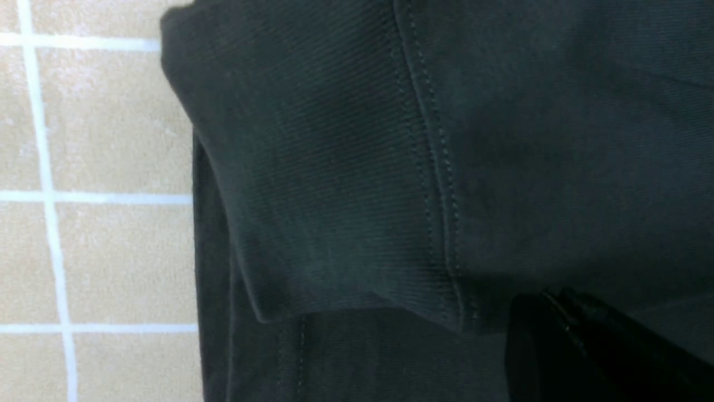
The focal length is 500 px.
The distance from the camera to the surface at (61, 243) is 137 mm.
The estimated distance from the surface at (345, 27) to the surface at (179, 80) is 39 mm.
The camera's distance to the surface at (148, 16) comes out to 124 mm.
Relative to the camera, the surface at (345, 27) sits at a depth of 94 mm.
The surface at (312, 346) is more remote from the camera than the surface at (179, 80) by 32 mm.
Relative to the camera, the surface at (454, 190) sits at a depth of 98 mm.
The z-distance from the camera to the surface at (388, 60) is 95 mm.
